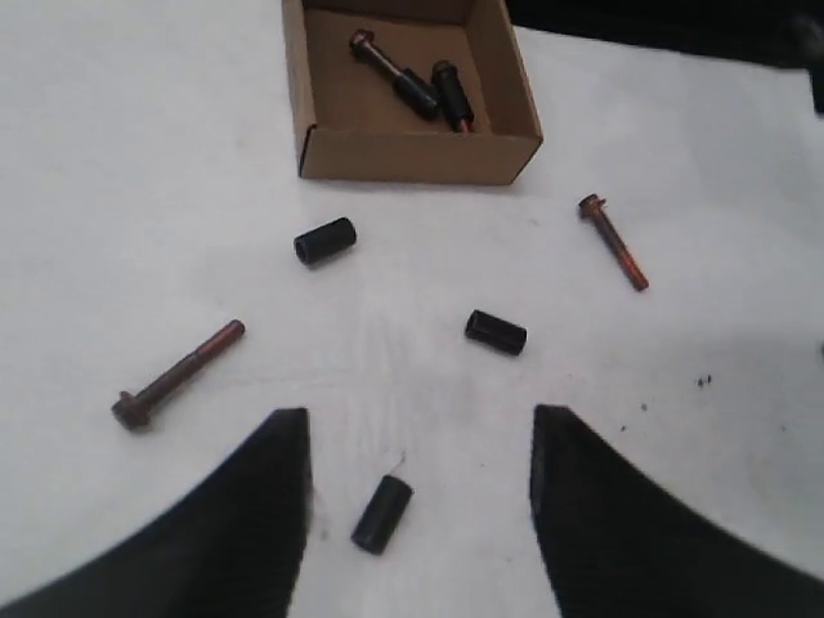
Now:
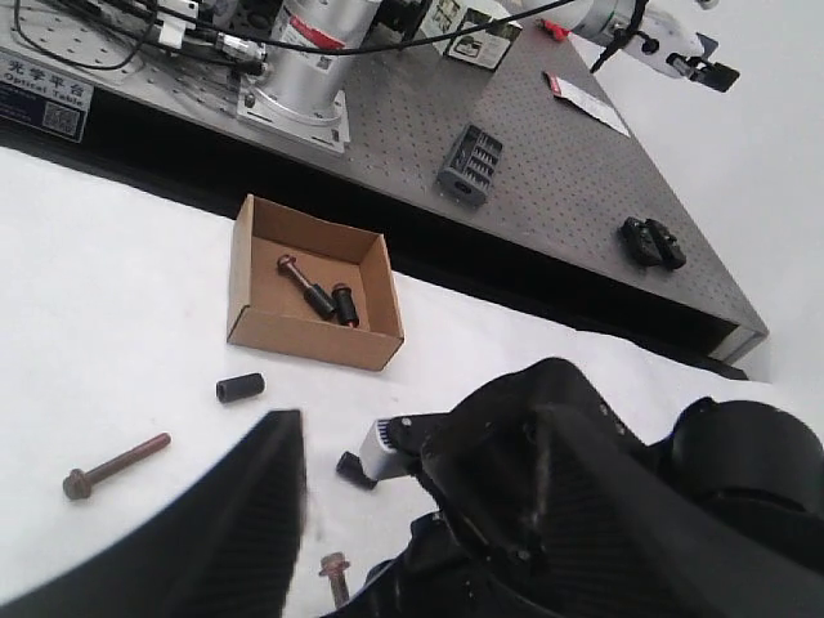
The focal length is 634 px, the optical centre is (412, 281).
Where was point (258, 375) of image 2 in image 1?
[345, 221]
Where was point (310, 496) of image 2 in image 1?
[437, 374]
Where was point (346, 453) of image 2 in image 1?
[476, 313]
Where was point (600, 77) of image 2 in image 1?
out of view
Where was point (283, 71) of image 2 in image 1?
out of view
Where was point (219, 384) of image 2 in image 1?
[297, 241]
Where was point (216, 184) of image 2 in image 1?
out of view
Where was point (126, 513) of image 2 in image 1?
[204, 434]
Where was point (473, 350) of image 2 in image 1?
[637, 129]
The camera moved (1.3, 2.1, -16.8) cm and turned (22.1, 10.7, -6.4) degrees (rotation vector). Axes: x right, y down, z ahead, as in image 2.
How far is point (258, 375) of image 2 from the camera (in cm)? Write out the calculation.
In image 1: (345, 221)
Lens distortion: small
Without the rotation = (345, 221) rotated by (-22.1, -10.7, 6.4) degrees = (208, 459)
Parallax in y = 459 - 375 = 84 px
Pixels from centre = 459 - 281 = 178 px
Depth = (focal length * move down - pixels from centre * move ahead) / parallax = (634 * 2.1 - 178 * (-16.8)) / 84 = (1331.4 - (-2990.4)) / 84 = 4321.8 / 84 = 51.5 cm
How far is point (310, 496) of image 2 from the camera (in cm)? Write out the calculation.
In image 1: (437, 374)
Lens distortion: small
Without the rotation = (437, 374) rotated by (-22.1, -10.7, 6.4) degrees = (284, 652)
Parallax in y = 652 - 496 = 156 px
Pixels from centre = 652 - 281 = 371 px
Depth = (focal length * move down - pixels from centre * move ahead) / parallax = (634 * 2.1 - 371 * (-16.8)) / 156 = (1331.4 - (-6232.8)) / 156 = 7564.2 / 156 = 48.5 cm
